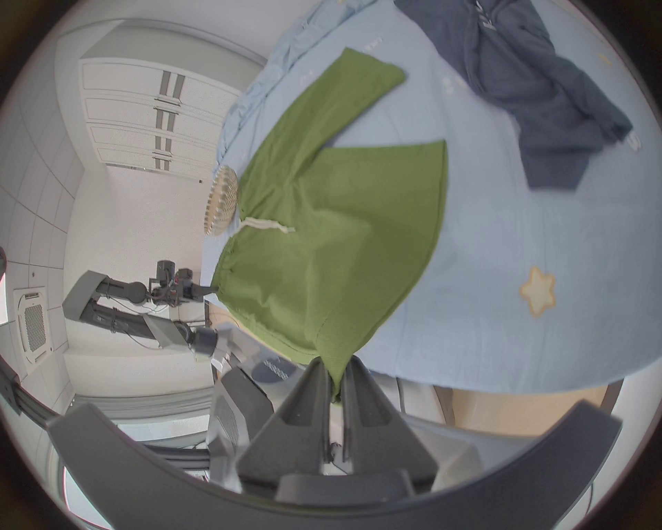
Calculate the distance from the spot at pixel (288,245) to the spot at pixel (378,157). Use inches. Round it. 7 in
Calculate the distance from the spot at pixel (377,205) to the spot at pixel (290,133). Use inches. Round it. 11 in
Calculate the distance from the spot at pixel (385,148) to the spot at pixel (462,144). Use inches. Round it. 4 in
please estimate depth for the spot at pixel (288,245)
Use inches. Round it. 11 in
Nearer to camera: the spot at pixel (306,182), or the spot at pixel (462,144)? the spot at pixel (462,144)
